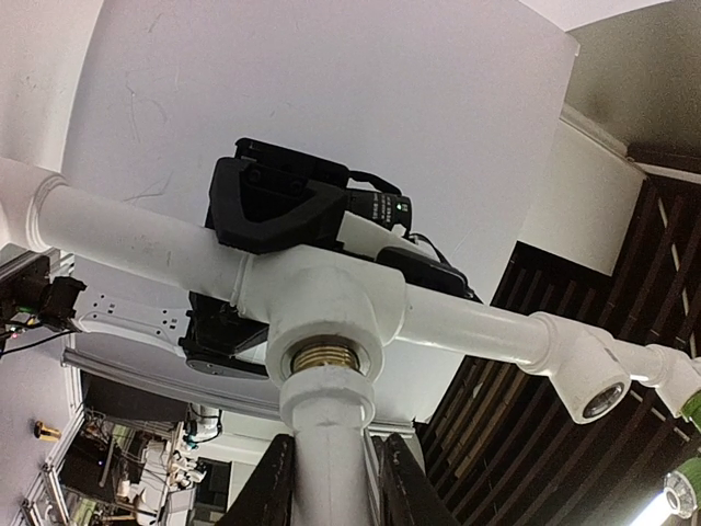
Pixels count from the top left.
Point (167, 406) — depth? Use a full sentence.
In this image, the depth of point (167, 406) is roughly 145 centimetres.
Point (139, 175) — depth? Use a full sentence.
In this image, the depth of point (139, 175) is roughly 62 centimetres.
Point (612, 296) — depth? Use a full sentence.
In this image, the depth of point (612, 296) is roughly 147 centimetres.
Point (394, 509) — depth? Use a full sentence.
In this image, the depth of point (394, 509) is roughly 6 centimetres.
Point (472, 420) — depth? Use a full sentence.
In this image, the depth of point (472, 420) is roughly 232 centimetres.
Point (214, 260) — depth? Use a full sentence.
In this image, the depth of point (214, 260) is roughly 13 centimetres.
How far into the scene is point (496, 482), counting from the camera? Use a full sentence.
The z-distance from the camera to point (496, 482) is 187 centimetres.
